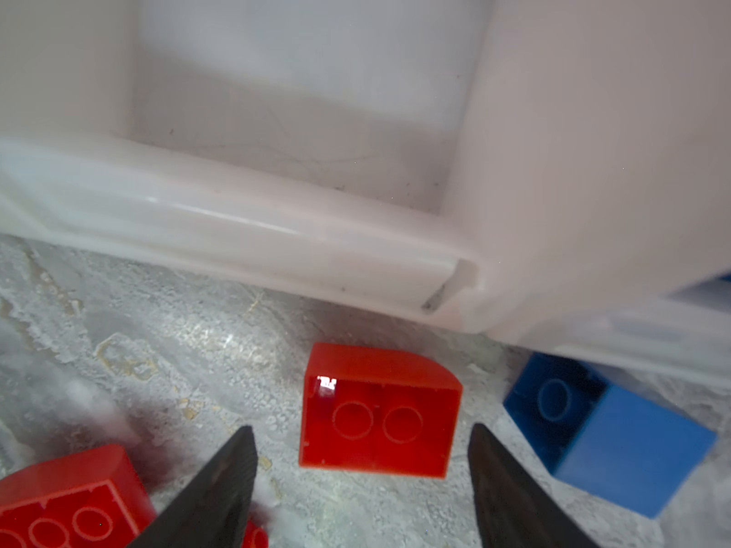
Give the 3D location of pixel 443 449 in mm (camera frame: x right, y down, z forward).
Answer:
(25, 52, 100)

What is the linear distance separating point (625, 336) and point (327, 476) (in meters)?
0.115

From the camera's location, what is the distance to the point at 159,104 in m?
0.091

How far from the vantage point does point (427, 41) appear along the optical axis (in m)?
0.091

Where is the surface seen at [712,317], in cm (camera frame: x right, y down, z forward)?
(7.4, 0.9, 6.7)

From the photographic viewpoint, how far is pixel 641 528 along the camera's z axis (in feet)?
0.463

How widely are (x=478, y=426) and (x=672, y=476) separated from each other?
0.059 meters

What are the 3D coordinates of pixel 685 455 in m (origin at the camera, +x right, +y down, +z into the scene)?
(0.093, 0.049, 0.092)

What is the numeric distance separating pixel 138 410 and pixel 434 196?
0.439 ft

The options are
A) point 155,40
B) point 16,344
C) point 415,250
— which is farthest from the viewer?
point 16,344

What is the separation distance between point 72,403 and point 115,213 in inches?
3.99

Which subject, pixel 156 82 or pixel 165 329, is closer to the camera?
pixel 156 82

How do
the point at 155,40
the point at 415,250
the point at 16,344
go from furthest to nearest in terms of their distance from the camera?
the point at 16,344
the point at 155,40
the point at 415,250

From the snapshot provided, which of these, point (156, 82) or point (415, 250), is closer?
point (415, 250)

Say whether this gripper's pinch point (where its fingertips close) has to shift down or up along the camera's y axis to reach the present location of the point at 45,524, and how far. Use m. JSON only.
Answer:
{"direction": "down", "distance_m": 0.032}

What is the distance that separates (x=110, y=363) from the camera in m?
0.114

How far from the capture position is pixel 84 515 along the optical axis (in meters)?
0.104

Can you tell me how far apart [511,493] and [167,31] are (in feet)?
0.470

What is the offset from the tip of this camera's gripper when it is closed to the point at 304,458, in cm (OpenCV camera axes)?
(-1.6, 0.7, 0.3)

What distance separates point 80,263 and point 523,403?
16.5 cm

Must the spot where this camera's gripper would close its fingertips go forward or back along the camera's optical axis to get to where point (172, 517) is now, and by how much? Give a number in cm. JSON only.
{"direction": "back", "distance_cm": 3.3}

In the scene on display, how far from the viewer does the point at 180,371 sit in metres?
0.116

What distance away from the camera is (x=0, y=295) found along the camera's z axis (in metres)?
0.107

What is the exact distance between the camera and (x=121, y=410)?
0.119m

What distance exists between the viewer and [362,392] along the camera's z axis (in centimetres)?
9.7

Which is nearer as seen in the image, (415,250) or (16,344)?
(415,250)

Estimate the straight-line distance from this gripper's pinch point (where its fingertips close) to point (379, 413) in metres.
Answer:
0.011
